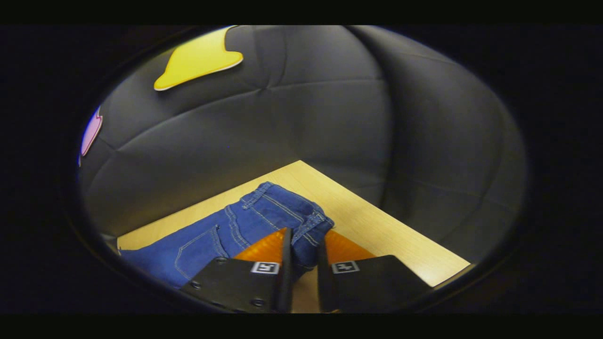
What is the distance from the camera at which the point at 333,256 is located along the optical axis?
8.6cm

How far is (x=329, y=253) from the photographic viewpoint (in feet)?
0.300

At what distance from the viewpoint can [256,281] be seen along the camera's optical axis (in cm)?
5.1

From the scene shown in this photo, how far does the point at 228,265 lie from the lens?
6.2 cm

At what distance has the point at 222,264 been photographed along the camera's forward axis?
61 millimetres

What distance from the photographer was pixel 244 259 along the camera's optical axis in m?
0.079

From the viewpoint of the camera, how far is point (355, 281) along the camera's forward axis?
0.162 feet

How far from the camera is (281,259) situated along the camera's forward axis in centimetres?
8.3

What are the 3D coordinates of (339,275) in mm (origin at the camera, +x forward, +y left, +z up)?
(58, -20, -59)

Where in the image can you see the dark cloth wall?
(330, 117)
